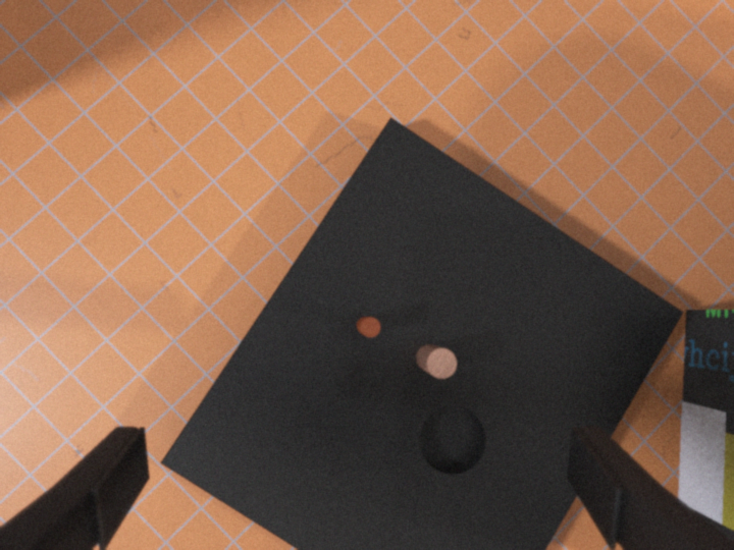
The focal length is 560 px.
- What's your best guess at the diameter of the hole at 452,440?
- roughly 0.016 m
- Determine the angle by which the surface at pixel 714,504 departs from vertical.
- roughly 0°
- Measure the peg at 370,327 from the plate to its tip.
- roughly 0.012 m
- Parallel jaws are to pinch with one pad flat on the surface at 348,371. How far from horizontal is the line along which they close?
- roughly 90°
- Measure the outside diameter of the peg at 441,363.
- roughly 0.006 m
